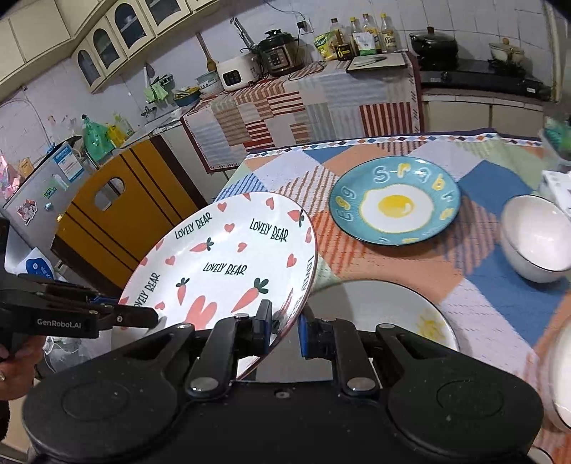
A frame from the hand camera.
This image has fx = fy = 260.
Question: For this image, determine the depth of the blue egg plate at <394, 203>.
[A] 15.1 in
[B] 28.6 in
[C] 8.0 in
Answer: A

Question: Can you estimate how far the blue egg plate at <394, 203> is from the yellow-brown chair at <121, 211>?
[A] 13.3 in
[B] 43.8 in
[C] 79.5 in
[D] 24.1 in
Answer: D

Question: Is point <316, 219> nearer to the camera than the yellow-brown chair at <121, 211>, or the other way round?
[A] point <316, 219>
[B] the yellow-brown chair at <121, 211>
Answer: A

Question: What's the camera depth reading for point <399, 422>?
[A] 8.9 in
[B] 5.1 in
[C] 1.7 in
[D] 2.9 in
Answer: C

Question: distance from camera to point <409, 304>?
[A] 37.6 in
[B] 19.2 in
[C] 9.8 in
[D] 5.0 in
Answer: C

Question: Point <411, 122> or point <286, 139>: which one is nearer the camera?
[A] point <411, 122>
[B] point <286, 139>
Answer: A

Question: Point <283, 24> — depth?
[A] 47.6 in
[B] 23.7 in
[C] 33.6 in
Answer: A

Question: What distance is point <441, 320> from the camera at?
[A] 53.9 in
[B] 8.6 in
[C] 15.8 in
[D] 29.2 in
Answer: B

